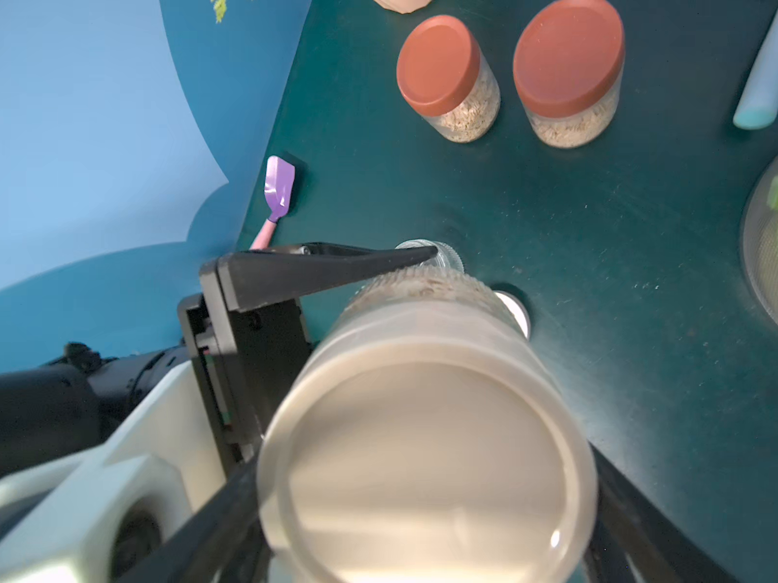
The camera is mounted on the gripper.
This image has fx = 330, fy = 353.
To drag the jar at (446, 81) away from the lid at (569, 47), should I pull it rightward in the picture? -> no
A point further along the ray from the jar past the lid lies on which side of the lid, right or left? -> right
